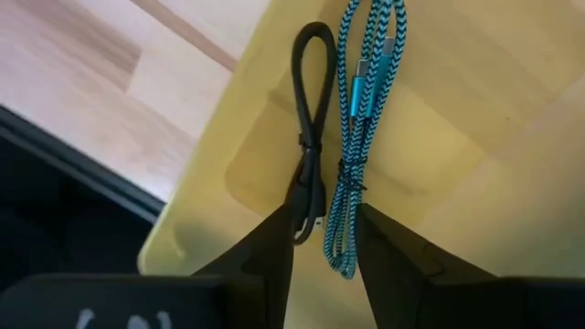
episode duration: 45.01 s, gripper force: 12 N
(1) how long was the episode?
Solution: 45.01 s
(2) Distance the end effector must still advance to draw level with the yellow tray located at column 439, row 137? Answer in meters.
Solution: 0.040 meters
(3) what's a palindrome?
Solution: It's a word or phrase that reads the same forwards and backwards, like "level".
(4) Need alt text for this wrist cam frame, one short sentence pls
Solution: A black gripper reaches toward two bundled cables, one black and one teal braided, in a yellow tray.
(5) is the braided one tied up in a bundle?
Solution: Yes, tied around the middle.
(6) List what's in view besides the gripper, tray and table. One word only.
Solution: Cables
